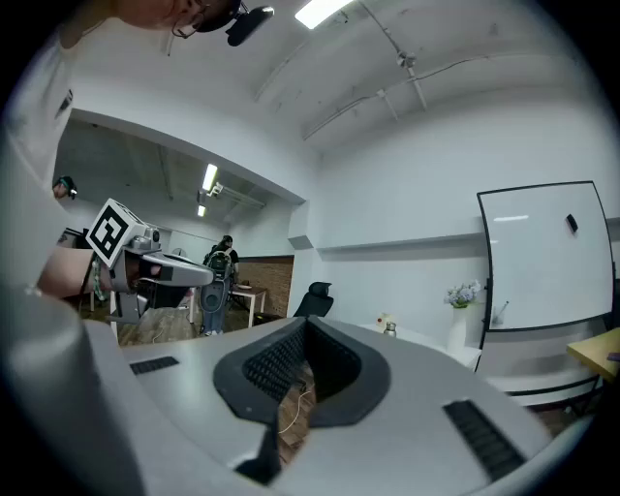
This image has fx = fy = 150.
Tell me the distance from the camera to the spot at pixel (263, 132).
1.70m
Which is closer to the camera if you compare the spot at pixel (290, 112) and the spot at pixel (370, 240)?
The spot at pixel (370, 240)
Does the spot at pixel (318, 245) lie beyond 4.3m of the camera? Return a boolean.
False
Quick one: the spot at pixel (211, 213) or the spot at pixel (291, 194), which is farther out from the camera?
The spot at pixel (211, 213)
